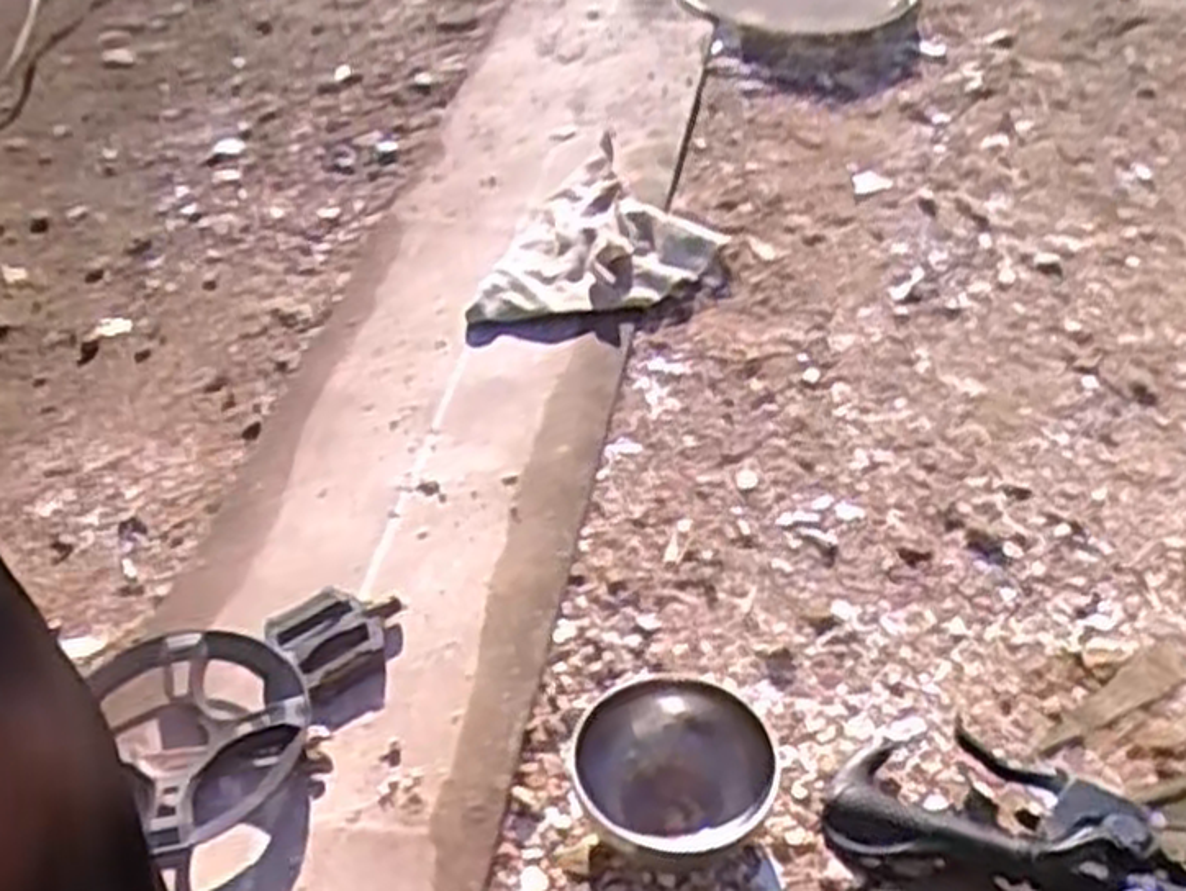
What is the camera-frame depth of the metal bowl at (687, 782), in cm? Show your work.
Opposite edges: (569, 770), (779, 770)
Actual size parallel to the image plane: about 13.4 cm
Size in pixels = 779 - 569 = 210 px
Focal length: about 1260 px
Distance from the camera = focal length * actual size / size in pixels = 1260 * 13.4 / 210 = 80.4 cm
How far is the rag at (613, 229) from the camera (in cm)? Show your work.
Opposite edges: (615, 157), (466, 322)
Actual size parallel to the image plane: about 21.6 cm
Size in pixels = sqrt((615 - 466)^2 + (322 - 157)^2) = 222 px
Distance from the camera = focal length * actual size / size in pixels = 1260 * 21.6 / 222 = 122.6 cm
